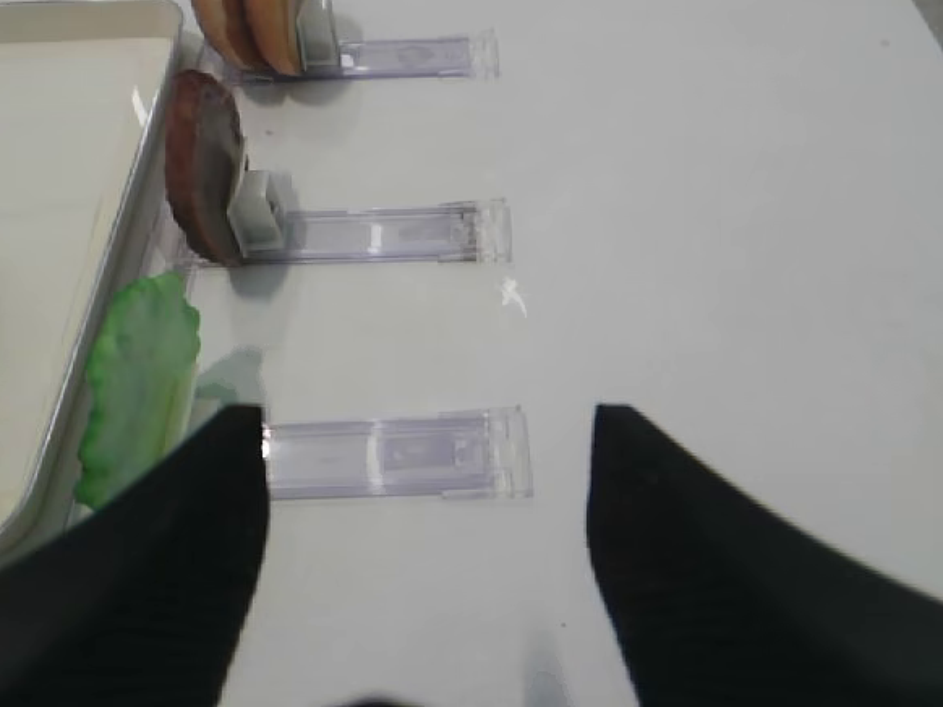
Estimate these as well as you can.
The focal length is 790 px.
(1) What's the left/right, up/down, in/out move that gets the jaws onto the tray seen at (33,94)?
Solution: 20.3 cm left, 1.1 cm up and 32.0 cm forward
